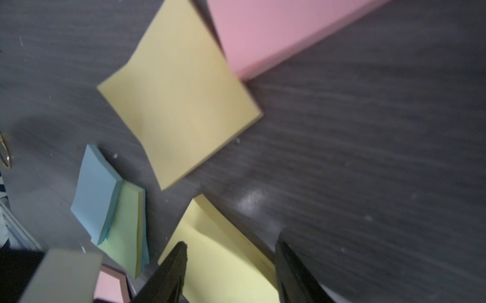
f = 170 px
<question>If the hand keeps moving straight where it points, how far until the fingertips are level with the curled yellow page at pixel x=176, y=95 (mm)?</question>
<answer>32 millimetres more.</answer>
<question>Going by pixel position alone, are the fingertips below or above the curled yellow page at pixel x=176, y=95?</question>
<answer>In the image, the fingertips are below the curled yellow page at pixel x=176, y=95.</answer>
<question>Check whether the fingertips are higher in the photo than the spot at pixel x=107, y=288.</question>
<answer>Yes.</answer>
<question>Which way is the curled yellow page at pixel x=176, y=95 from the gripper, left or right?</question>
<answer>Easy: left.</answer>
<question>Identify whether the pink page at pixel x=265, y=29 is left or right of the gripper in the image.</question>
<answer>It's right for the pink page at pixel x=265, y=29.</answer>
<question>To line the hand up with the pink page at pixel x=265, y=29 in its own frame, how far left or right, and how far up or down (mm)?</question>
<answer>The in-plane displacement from the gripper axis to the pink page at pixel x=265, y=29 amounts to 11 millimetres to the right and 98 millimetres up.</answer>
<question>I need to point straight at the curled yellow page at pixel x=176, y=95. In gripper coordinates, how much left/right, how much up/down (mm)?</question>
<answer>Go 32 millimetres to the left and 73 millimetres up.</answer>
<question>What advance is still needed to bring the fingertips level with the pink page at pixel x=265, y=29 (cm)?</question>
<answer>About 1.2 centimetres.</answer>
